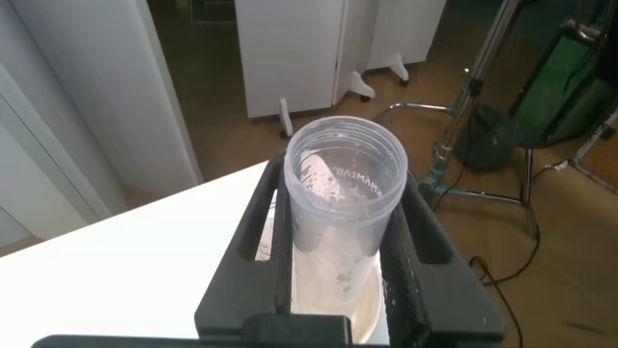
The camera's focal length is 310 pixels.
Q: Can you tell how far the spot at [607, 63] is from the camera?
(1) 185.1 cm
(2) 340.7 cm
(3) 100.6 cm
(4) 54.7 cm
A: 3
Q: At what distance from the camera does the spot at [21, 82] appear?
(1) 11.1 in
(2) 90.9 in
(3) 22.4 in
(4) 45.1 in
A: 3
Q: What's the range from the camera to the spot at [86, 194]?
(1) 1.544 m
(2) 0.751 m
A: 2
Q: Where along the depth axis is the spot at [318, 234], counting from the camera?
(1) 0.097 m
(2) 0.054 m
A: 1
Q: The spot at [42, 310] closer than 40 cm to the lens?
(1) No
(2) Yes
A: 2
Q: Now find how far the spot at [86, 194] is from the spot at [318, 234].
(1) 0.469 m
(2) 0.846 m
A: 2
